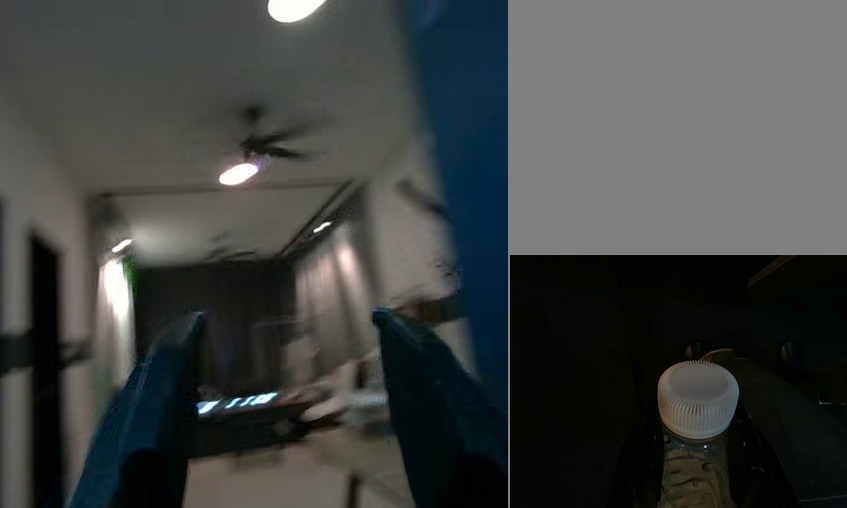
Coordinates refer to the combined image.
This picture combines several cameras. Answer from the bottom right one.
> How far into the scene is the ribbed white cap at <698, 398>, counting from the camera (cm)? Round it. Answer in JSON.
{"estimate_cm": 7}
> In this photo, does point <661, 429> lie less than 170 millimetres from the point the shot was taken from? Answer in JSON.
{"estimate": true}
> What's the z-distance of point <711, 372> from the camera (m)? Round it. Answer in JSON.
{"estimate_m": 0.08}
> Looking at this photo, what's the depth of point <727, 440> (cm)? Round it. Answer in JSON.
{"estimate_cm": 8}
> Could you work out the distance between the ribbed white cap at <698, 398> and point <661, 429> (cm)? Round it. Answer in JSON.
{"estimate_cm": 2}
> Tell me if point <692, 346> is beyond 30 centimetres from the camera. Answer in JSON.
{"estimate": true}
